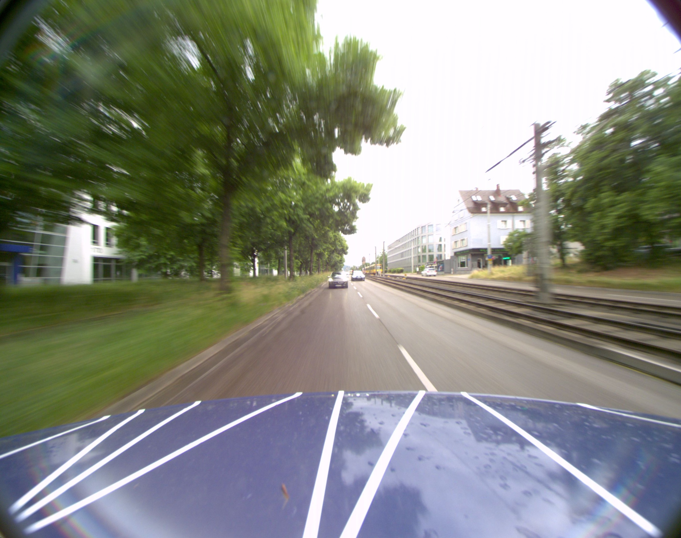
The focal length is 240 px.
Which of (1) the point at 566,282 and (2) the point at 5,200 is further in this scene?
(1) the point at 566,282

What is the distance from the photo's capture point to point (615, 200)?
17447 mm

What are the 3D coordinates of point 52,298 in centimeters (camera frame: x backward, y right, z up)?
(-920, -1112, -102)

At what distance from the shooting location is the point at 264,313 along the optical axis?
7.23m

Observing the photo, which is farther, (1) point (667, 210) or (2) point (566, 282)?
(2) point (566, 282)

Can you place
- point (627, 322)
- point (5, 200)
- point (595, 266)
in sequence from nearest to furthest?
point (627, 322)
point (5, 200)
point (595, 266)

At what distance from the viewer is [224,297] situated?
7.10m

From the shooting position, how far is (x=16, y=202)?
755 cm

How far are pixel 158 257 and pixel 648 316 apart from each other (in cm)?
3464

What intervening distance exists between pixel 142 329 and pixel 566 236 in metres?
29.8

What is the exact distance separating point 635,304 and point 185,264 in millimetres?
34680

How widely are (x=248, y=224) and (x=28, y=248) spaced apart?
1871 cm

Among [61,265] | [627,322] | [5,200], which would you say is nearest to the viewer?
[627,322]

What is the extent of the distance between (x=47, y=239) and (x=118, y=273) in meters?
6.77

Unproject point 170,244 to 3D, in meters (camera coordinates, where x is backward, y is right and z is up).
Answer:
(-21.18, -15.21, 2.42)

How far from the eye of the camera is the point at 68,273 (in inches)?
947

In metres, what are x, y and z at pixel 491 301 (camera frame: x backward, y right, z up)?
(-10.62, 6.65, -1.34)

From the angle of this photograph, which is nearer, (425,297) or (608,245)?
(425,297)

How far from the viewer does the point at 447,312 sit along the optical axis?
8854 mm

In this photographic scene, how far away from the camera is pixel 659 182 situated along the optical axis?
15214 mm

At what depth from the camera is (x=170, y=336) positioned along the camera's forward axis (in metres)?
4.23

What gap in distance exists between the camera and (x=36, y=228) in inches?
418

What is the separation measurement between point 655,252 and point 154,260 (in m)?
42.8
